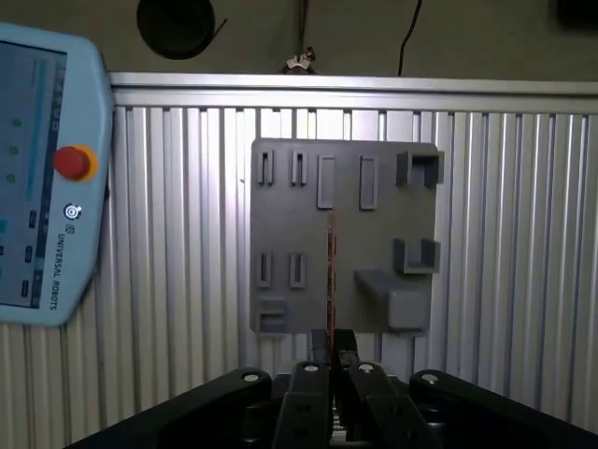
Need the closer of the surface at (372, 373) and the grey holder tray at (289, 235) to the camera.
The surface at (372, 373), it seems.
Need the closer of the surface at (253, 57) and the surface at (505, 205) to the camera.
The surface at (505, 205), it seems.
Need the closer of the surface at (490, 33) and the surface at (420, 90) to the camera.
The surface at (420, 90), it seems.
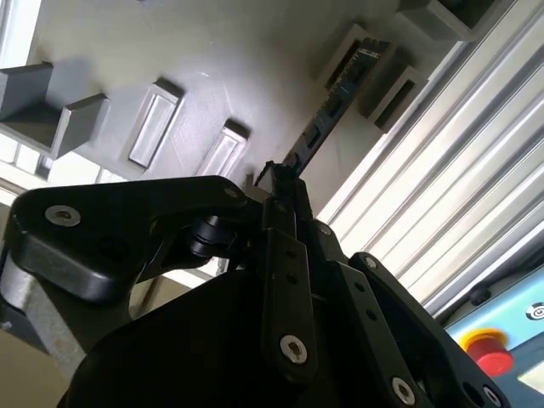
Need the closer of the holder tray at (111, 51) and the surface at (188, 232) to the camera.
The surface at (188, 232), it seems.
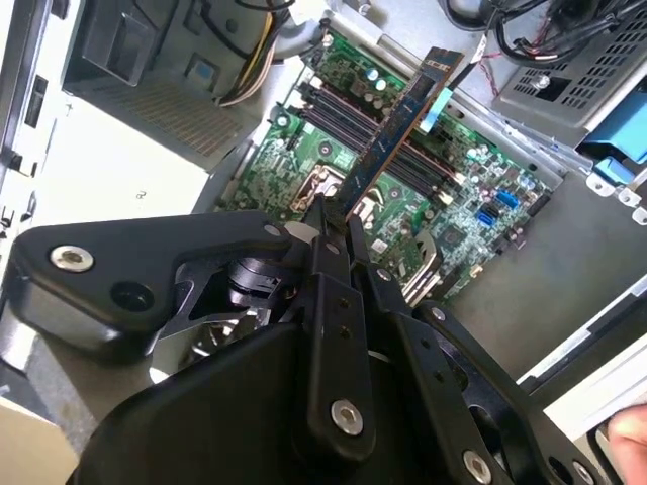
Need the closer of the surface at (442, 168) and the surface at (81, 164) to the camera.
The surface at (81, 164), it seems.
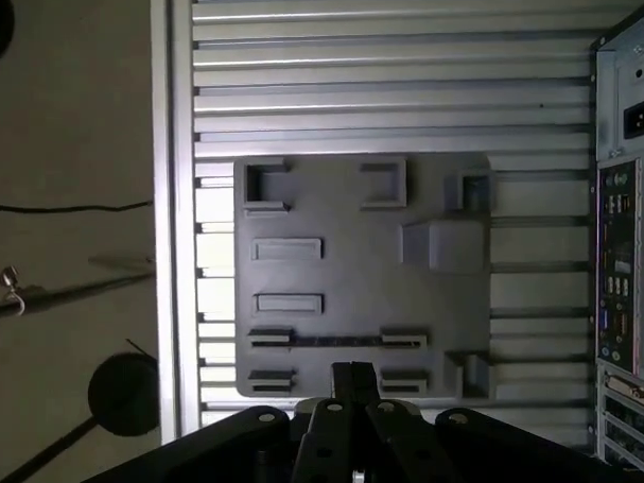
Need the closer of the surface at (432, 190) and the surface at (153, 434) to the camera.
The surface at (432, 190), it seems.
